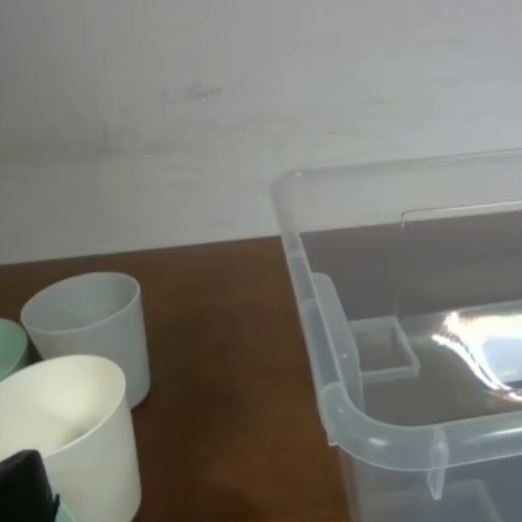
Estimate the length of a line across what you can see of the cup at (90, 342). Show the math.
Actual size ≈ 6.6 cm
Endpoints: (37, 348), (144, 336)
Size in the image = √((144 − 37)² + (348 − 336)²) = 108 px
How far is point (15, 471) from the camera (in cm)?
8.4
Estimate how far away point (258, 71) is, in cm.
53.4
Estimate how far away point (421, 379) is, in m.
0.374
